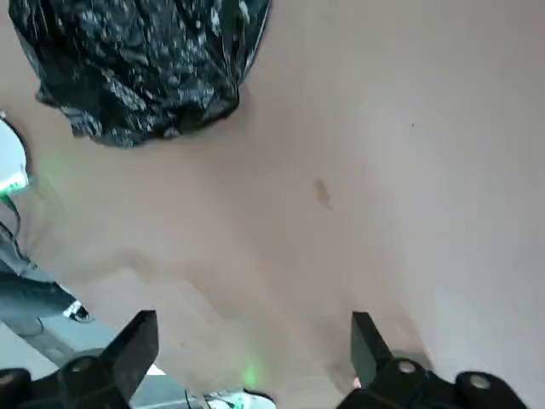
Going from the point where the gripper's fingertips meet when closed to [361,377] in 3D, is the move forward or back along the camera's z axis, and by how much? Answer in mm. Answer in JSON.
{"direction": "back", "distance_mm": 33}

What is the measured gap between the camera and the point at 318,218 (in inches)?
25.80

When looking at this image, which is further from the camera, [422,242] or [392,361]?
[422,242]

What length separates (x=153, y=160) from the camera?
1.991ft

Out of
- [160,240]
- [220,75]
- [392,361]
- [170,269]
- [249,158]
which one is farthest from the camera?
[170,269]

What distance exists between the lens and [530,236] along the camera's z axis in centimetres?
64.4

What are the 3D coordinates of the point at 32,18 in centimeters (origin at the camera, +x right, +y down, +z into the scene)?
(-32.7, -25.9, 44.6)

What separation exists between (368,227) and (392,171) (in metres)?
0.128

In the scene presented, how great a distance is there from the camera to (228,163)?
1.964 ft

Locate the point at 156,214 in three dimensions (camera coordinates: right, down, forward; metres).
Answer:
(-0.242, 0.010, 0.679)

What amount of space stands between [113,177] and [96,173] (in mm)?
33

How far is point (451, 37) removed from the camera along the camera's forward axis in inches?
18.13

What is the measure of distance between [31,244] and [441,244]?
0.907 meters

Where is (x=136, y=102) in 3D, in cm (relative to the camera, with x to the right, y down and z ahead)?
(-21.5, -16.7, 51.6)

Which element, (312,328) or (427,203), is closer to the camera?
(427,203)

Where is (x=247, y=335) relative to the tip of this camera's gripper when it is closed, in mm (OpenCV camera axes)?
(-64, 291, 738)

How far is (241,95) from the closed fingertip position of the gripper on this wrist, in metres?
0.440

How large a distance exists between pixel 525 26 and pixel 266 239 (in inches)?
21.13

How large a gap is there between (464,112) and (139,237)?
2.174 ft

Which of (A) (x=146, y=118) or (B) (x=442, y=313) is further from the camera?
(B) (x=442, y=313)

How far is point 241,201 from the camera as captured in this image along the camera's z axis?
64.5 centimetres

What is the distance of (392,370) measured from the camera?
3.73 inches

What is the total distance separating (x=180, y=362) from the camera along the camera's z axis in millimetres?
998

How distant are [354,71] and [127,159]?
426 millimetres

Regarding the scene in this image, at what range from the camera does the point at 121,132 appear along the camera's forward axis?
0.512 metres

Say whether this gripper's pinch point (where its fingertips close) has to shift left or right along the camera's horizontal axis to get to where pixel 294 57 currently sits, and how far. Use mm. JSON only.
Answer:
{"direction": "right", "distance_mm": 39}

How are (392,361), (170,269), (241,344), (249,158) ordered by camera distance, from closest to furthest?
(392,361) → (249,158) → (170,269) → (241,344)
